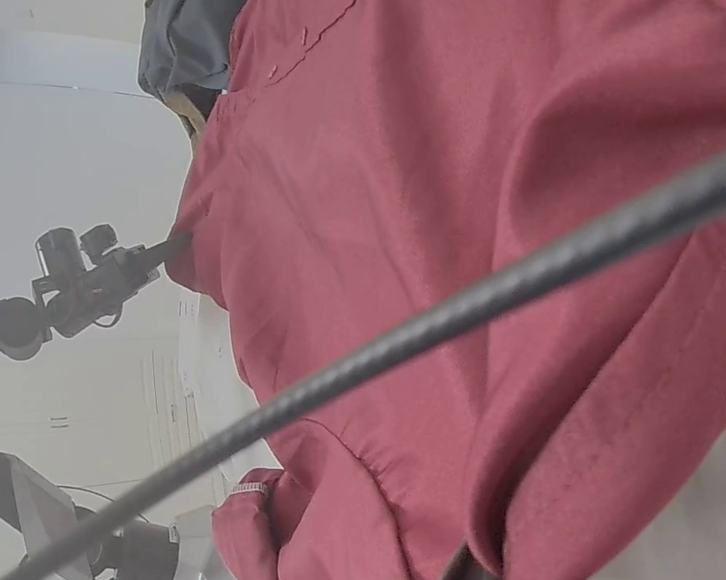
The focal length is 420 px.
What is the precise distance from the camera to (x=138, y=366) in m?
2.61

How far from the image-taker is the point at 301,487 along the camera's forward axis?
0.22 meters

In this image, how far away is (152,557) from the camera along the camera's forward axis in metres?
0.44

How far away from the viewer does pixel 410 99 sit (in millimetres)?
144

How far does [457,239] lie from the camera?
0.12 metres

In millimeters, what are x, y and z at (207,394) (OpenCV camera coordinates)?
(-222, 140, 593)

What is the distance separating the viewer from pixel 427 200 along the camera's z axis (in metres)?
0.13

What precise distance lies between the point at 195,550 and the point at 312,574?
37.1 centimetres

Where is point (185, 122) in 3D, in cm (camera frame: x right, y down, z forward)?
(-33.2, -29.6, 75.0)

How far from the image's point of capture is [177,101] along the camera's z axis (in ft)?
2.19

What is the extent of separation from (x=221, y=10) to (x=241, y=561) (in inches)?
24.66

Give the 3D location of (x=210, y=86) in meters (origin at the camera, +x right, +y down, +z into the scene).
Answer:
(-0.247, -0.305, 0.632)

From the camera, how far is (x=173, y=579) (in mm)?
433

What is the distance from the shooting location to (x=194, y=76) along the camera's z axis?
0.61 meters
